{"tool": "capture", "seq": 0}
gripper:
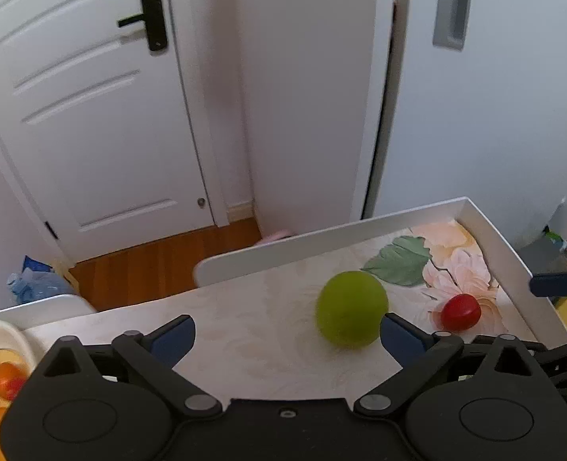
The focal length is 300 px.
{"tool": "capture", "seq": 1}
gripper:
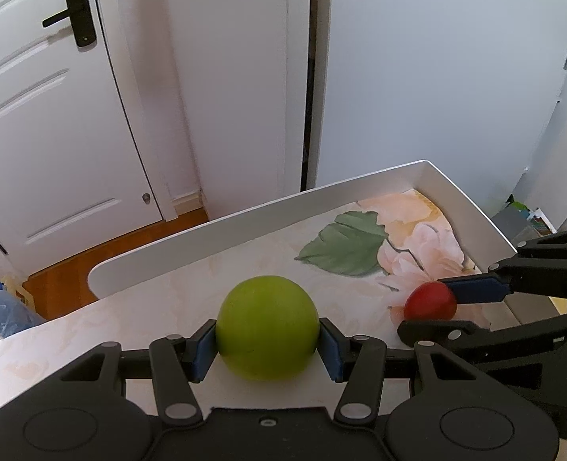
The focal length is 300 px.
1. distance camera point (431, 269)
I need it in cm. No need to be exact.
Roughly 20 cm.
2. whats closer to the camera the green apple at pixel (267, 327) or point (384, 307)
The nearer one is the green apple at pixel (267, 327).
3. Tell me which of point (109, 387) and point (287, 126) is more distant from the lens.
Point (287, 126) is further away.
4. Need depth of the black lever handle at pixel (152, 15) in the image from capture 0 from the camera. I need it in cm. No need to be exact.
65 cm from the camera.
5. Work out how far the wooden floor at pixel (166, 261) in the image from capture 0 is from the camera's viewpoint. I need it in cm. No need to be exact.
I'd say 123 cm.
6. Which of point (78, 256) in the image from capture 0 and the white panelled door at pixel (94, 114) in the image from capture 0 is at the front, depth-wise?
The white panelled door at pixel (94, 114) in the image from capture 0 is closest.
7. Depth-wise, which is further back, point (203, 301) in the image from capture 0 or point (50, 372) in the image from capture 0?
Point (203, 301) in the image from capture 0 is the farther one.
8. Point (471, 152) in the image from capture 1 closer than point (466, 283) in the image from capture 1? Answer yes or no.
no
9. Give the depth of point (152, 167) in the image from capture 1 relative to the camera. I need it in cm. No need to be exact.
That's 103 cm.
